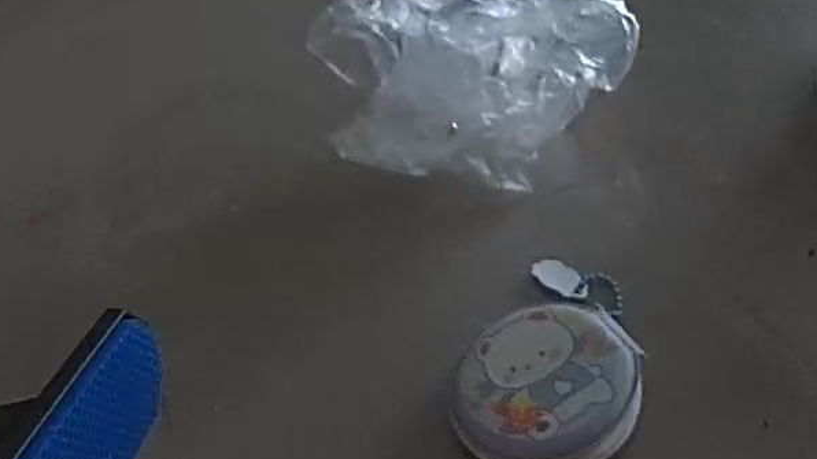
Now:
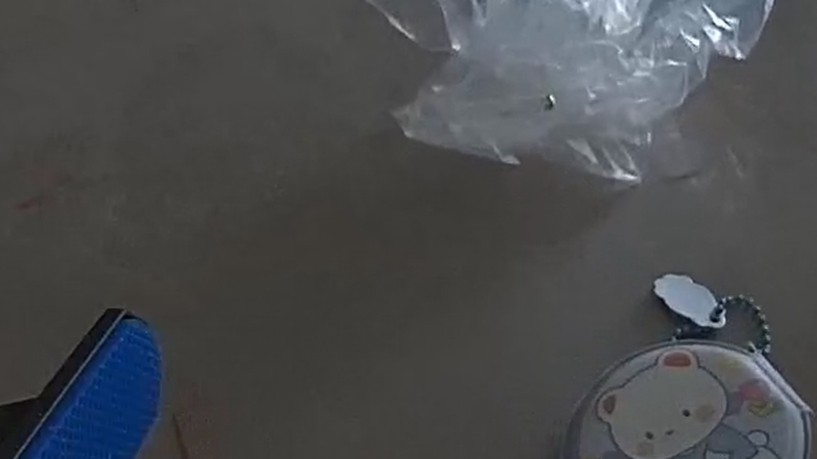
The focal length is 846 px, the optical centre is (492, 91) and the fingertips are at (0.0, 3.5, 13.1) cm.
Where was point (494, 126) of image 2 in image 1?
[409, 148]
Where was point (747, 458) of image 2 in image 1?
[586, 384]
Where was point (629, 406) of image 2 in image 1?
[499, 349]
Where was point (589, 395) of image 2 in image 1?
[470, 344]
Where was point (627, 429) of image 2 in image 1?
[496, 365]
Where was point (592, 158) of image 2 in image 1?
[488, 172]
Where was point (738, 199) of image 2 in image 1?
[617, 204]
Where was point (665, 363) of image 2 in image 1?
[528, 318]
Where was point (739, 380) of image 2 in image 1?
[583, 328]
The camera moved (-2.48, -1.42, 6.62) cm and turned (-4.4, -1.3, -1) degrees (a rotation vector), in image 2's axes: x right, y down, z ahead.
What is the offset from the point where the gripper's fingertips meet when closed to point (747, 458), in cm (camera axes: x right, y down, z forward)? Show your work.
In image 1: (586, 384)
Lens distortion: too large to triangulate
Depth by eye ≈ 16.6 cm
Right of the camera ≈ 5.6 cm
Down from the camera ≈ 8.0 cm
Offset = (right, down, depth) - fingertips = (5.6, 8.0, 16.6) - (0.0, 3.5, 13.1) = (5.6, 4.5, 3.5) cm
Between the fingers? no
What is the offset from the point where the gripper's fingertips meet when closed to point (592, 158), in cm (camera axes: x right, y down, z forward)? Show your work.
In image 1: (488, 172)
Lens distortion: small
With the camera's turn undone = (488, 172) rotated by (4.4, 1.3, 1) degrees = (506, 107)
Disparity in x = 506 - 592 = -86 px
Pixels from centre = 506 - 492 = 14 px
Depth = (focal length * move right - pixels from centre * move ahead) / disparity = (846 * (-2.48) - 14 * 6.62) / (-86) = (-2098.08 - 92.68) / (-86) = -2190.76 / (-86) = 25.5 cm
Right of the camera = (x - centre x) * depth / focal length = (592 - 492) * 25.5 / 846 = 3.0 cm
Down from the camera = (y - centre y) * depth / focal length = (158 - 91) * 25.5 / 846 = 2.0 cm
Offset = (right, down, depth) - fingertips = (3.0, 2.0, 25.5) - (0.0, 3.5, 13.1) = (3.0, -1.5, 12.4) cm
Between the fingers? no
